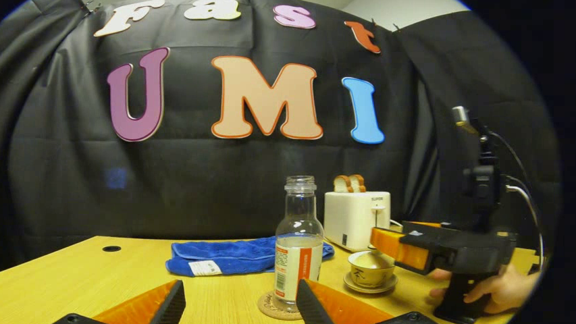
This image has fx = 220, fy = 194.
Query: Does the round coaster @ <277, 312> or the teacup @ <371, 269> sit farther from the camera?
a) the teacup
b) the round coaster
Result: a) the teacup
Query: Which one is more in the foreground, the point at <122, 271> or the point at <222, 114>?
a) the point at <222, 114>
b) the point at <122, 271>
Result: b) the point at <122, 271>
Query: what is distance of the point at <199, 190> to the camera
a) 35 centimeters
b) 91 centimeters
c) 22 centimeters
d) 57 centimeters
Result: d) 57 centimeters
Query: At what distance from the camera does the point at <267, 149> appear?
a) 131 centimeters
b) 62 centimeters
Result: b) 62 centimeters
Query: Looking at this photo, what's the depth of the point at <318, 120>?
a) 38 centimeters
b) 21 centimeters
c) 68 centimeters
Result: c) 68 centimeters
Query: Estimate the camera's range to the point at <373, 153>.
a) 74 centimeters
b) 23 centimeters
c) 13 centimeters
d) 41 centimeters
Result: a) 74 centimeters
